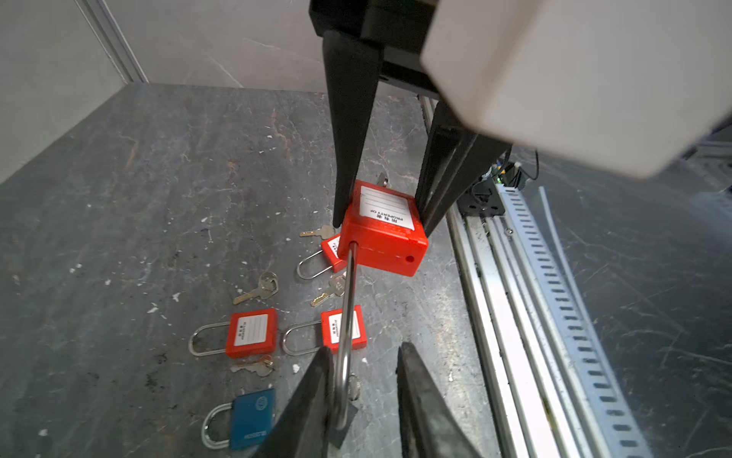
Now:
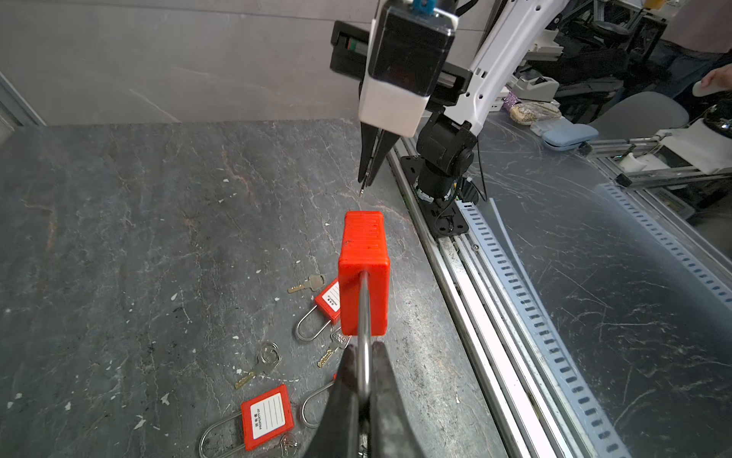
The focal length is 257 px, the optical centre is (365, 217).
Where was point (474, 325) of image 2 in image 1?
[490, 310]
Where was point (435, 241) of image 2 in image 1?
[463, 219]
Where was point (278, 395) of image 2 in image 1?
[265, 316]
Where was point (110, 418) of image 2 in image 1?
[133, 299]
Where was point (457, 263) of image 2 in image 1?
[483, 244]
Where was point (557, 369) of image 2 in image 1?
[590, 382]
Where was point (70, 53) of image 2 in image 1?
[171, 23]
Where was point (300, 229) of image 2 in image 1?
[324, 185]
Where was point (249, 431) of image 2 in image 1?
[232, 338]
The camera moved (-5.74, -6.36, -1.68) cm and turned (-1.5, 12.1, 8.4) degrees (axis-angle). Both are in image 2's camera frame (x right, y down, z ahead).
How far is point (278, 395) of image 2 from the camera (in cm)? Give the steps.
Match in image 1: (265, 316)
Lens distortion: small, but non-square pixels can throw off triangulation
Depth by eye ≈ 27.0 cm
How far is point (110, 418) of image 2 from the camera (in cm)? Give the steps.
Match in image 1: (133, 299)
Lens distortion: small, but non-square pixels can throw off triangulation
Depth by eye ≈ 25.9 cm
